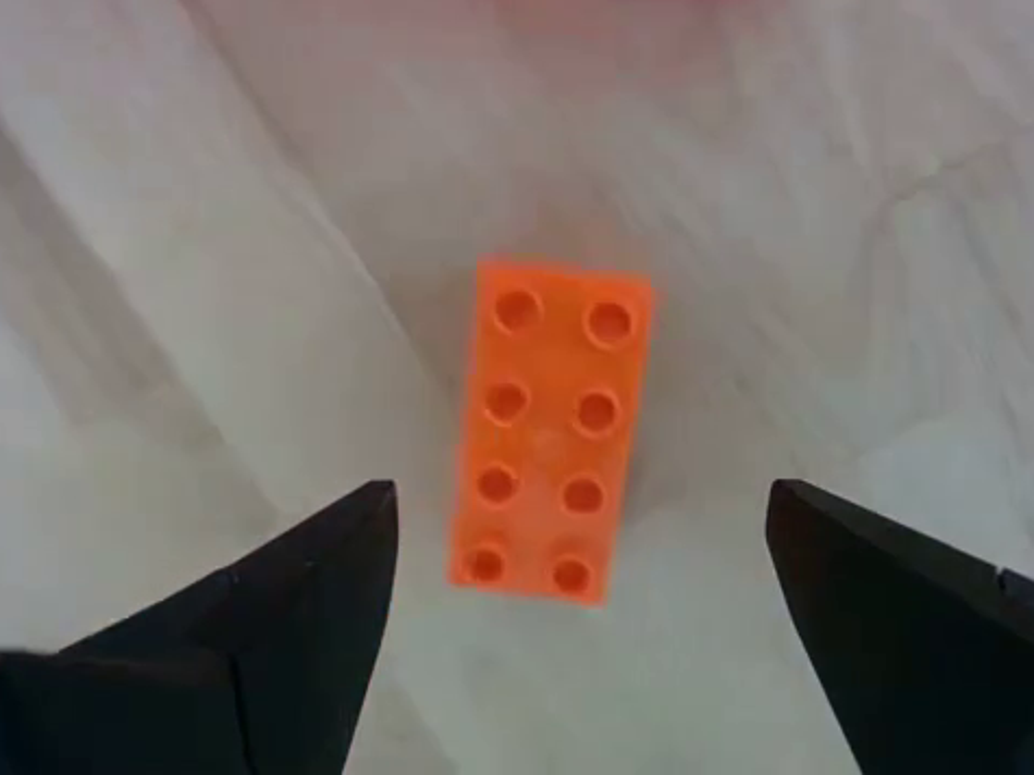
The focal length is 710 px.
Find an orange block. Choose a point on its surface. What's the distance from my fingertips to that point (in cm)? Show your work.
Where the fingertips would meet: at (583, 508), depth ≈ 10.9 cm
Orange block: at (556, 427), depth ≈ 12.9 cm
Forward = object depth − fingertip depth = 12.9 − 10.9 = 2.0 cm
Right of the fingertips ≈ -0.3 cm
Down from the fingertips ≈ -1.1 cm
Total distance = √(forward² + right² + down²) = √(2.0² + (-0.3)² + (-1.1)²) = 2.3 cm
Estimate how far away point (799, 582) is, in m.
0.10
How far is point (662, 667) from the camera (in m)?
0.17
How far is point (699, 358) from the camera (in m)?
0.15
